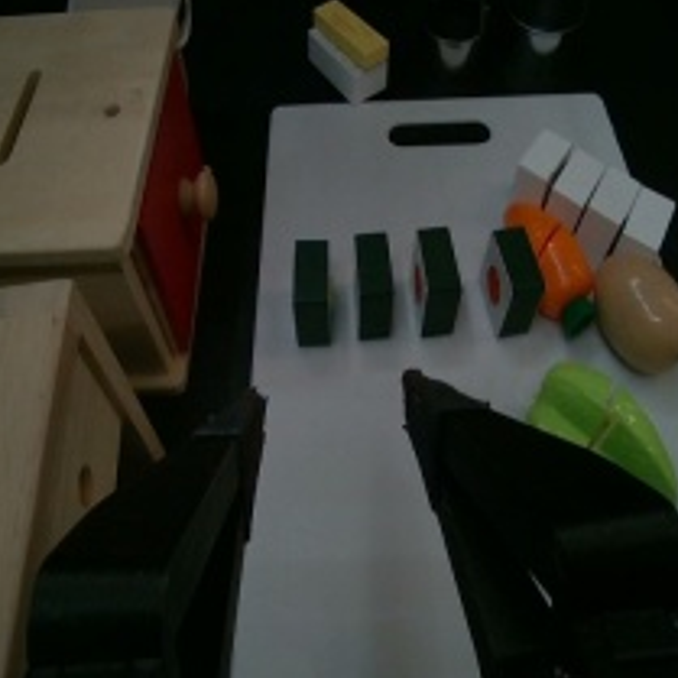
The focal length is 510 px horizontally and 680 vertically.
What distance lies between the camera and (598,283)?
0.312m

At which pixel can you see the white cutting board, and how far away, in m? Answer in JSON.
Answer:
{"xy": [397, 202], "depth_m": 0.379}

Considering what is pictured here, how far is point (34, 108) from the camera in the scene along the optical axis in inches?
10.54

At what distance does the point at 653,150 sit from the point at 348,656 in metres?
0.366

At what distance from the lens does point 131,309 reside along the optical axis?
0.262 m

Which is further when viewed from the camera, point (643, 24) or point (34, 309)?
point (643, 24)

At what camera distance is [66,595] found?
69 millimetres

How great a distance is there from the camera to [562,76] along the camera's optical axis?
441 mm

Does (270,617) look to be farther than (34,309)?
Yes

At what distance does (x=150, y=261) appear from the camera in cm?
26.1

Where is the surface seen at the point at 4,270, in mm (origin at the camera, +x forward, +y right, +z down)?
(234, -158, -24)

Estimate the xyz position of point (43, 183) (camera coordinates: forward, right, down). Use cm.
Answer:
(24.3, -14.5, -5.7)

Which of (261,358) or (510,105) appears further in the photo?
(510,105)

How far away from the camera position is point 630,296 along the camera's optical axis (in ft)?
0.970

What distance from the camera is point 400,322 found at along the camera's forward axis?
33.4 centimetres

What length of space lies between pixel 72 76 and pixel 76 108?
23mm

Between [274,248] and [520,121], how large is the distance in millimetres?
219

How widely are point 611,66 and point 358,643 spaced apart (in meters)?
0.420
